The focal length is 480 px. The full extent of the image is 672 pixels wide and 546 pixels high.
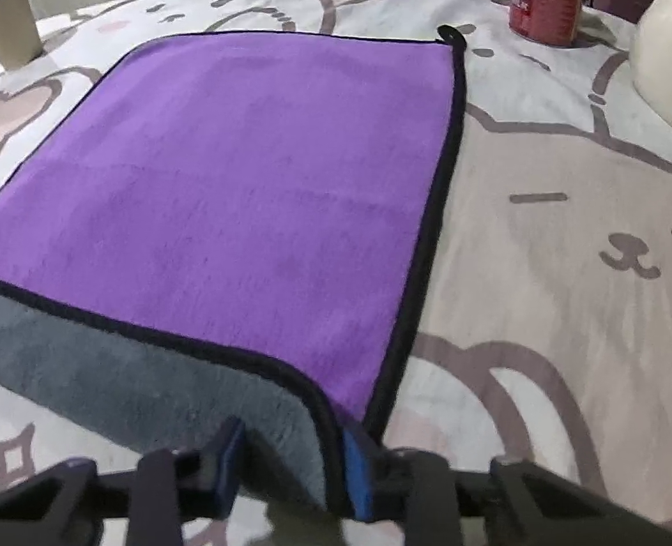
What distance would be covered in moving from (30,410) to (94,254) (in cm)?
8.8

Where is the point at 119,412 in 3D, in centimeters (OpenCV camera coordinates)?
(-8.5, 5.4, 16.7)

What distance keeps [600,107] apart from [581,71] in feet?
0.17

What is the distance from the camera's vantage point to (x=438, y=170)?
24.7 cm

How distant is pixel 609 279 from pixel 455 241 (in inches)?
3.14

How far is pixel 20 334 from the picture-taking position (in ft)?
0.61

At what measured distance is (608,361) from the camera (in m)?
0.18

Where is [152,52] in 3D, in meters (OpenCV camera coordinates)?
(-0.156, -0.201, 0.367)

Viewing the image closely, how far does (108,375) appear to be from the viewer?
0.17 metres

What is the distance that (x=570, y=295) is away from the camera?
0.650ft

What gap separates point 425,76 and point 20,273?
284 mm

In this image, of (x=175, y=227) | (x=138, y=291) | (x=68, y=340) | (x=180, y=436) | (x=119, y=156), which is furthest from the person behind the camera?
(x=119, y=156)

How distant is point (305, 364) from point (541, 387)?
0.10 meters

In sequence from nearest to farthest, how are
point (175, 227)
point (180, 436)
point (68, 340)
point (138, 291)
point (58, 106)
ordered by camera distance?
point (180, 436) < point (68, 340) < point (138, 291) < point (175, 227) < point (58, 106)

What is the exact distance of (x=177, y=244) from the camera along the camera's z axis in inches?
8.93

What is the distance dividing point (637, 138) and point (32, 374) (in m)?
0.38

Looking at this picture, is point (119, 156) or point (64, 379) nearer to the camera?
point (64, 379)

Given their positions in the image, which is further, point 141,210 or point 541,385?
point 141,210

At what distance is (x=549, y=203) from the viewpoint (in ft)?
0.76

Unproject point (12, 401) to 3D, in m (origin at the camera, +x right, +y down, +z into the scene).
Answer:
(-0.152, 0.058, 0.180)

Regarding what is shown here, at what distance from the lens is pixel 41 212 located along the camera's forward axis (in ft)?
0.83

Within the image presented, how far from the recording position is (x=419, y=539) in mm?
62

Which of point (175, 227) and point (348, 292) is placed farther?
point (175, 227)
